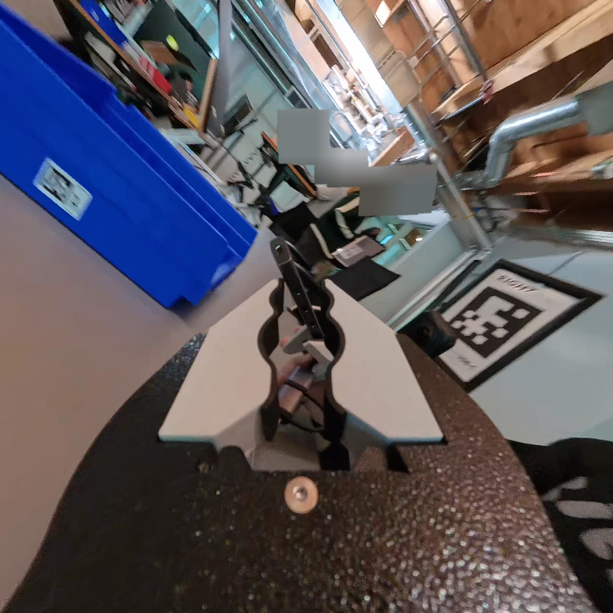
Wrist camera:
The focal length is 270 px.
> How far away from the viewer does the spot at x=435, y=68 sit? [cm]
about 323 cm
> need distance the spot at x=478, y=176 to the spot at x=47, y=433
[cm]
about 396 cm
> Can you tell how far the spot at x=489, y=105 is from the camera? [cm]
about 327 cm
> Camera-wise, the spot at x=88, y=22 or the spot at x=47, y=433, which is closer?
the spot at x=47, y=433
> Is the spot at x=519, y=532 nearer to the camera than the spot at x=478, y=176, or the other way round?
the spot at x=519, y=532
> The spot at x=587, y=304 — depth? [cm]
about 51 cm
